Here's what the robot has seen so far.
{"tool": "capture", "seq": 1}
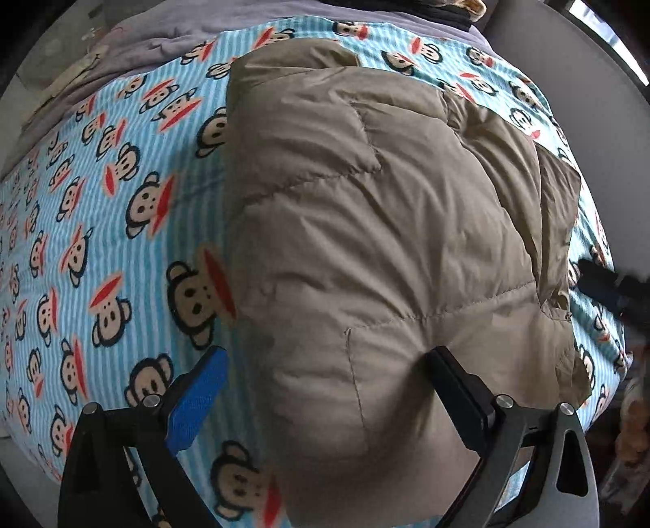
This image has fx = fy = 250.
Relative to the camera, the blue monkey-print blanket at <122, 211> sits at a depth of 21.0cm.
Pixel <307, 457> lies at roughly 8.5cm from the camera.
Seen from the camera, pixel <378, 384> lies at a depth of 8.9cm.
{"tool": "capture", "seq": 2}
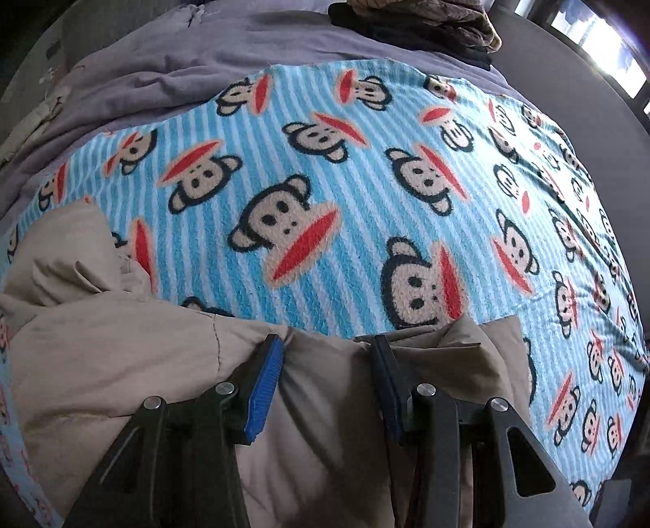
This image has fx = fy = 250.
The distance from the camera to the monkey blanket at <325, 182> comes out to 19.5cm.
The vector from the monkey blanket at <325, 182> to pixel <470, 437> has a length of 19.4cm.
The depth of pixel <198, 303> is 15.3cm.
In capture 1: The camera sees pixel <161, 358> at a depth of 16.7cm.
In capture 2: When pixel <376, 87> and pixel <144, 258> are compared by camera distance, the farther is pixel <376, 87>.
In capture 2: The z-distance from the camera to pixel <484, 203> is 21.7cm.
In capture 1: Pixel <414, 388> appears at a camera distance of 9.2cm.
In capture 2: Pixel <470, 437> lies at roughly 5.9cm from the camera.
